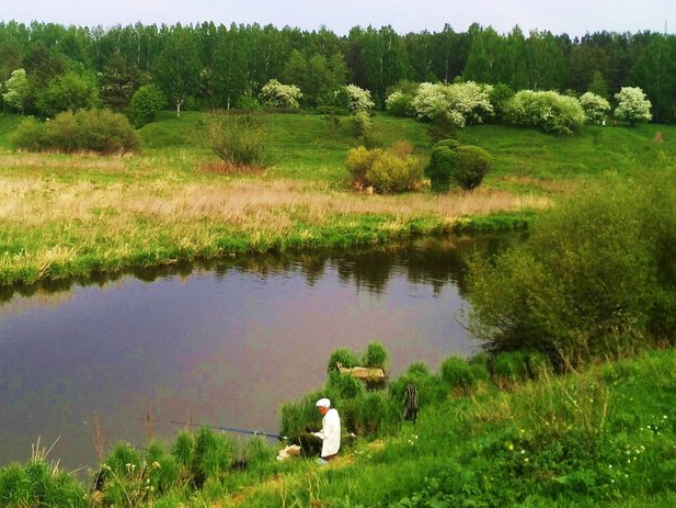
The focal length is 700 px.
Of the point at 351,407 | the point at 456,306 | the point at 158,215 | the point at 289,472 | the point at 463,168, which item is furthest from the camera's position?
the point at 463,168

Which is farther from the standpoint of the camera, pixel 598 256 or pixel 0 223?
pixel 0 223

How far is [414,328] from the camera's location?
17.3 metres

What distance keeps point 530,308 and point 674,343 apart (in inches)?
96.0

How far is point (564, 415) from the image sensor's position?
8.00m

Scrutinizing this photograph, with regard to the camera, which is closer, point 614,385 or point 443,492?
point 443,492

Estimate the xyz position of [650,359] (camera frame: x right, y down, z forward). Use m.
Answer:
(4.55, 1.54, 10.76)

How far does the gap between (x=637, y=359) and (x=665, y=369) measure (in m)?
1.17

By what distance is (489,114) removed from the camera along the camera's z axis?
7280 cm

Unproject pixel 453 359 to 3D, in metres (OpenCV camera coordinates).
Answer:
(2.14, 1.98, 13.45)

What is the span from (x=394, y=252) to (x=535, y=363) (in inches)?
564

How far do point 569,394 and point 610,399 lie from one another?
64 cm

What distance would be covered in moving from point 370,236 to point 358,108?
53864 mm

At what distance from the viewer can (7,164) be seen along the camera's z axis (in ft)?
121

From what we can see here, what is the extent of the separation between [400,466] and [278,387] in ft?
18.1

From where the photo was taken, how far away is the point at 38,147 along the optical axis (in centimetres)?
4919

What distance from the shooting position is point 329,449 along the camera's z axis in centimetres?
915

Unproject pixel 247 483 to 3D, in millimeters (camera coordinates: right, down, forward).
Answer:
(-1092, 2745, 8341)

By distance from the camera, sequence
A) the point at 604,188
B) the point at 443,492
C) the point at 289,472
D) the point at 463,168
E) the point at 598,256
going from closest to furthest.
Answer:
the point at 443,492 < the point at 289,472 < the point at 598,256 < the point at 604,188 < the point at 463,168

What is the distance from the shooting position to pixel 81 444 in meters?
9.98

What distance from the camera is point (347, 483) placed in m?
7.03

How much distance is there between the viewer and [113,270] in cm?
2039

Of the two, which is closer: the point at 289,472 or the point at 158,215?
the point at 289,472
